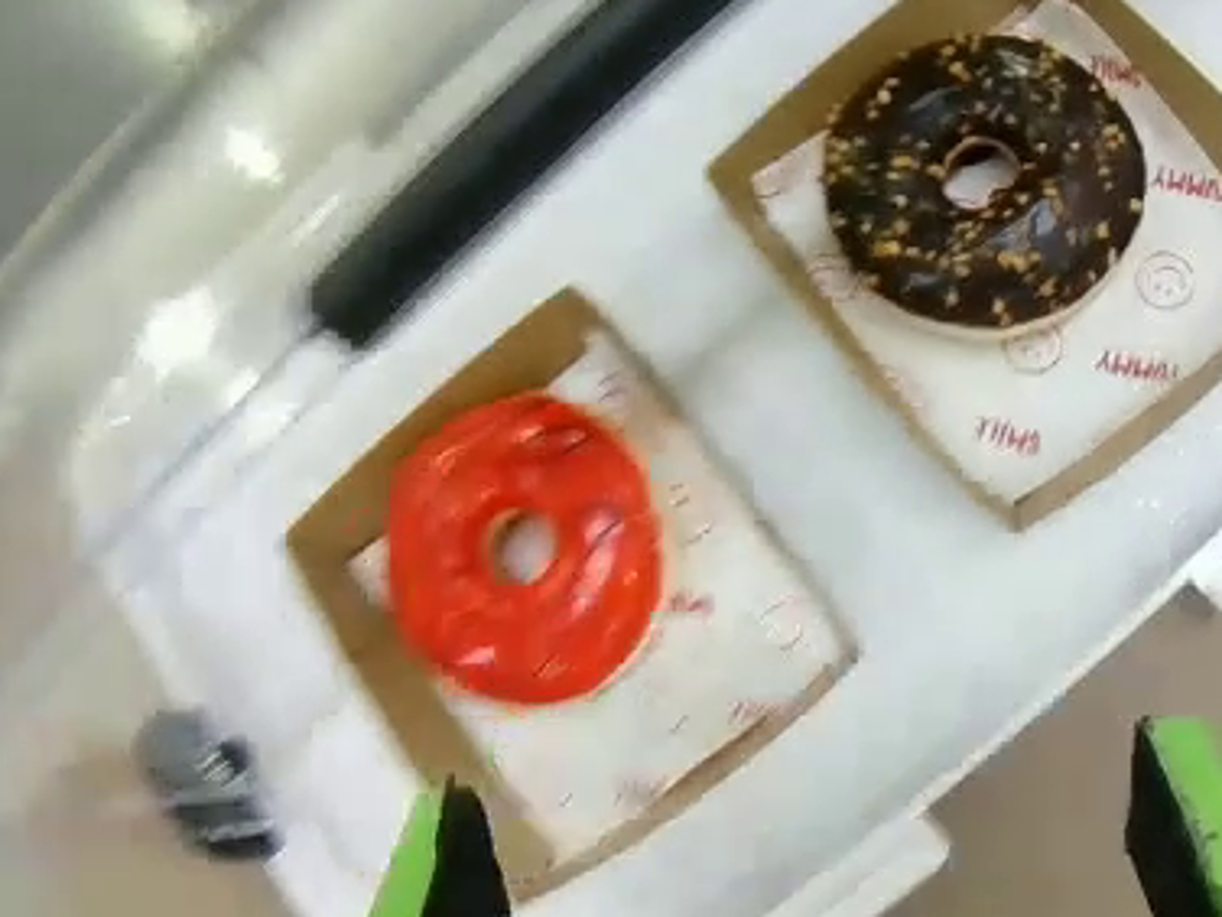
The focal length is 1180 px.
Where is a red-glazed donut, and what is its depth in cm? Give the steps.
Position in the image: (531, 645)
Endpoints: (524, 395), (524, 704)
Size in the image = 704 − 395 = 309 px
Actual size ≈ 9.1 cm
Depth = focal length × actual size ÷ size in the image = 1180 × 9.1 ÷ 309 = 34.8 cm
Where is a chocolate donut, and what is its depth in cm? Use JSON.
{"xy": [1015, 258], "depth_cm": 30.7}
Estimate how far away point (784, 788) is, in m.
0.335
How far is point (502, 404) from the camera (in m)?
0.350
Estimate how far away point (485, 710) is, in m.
0.360
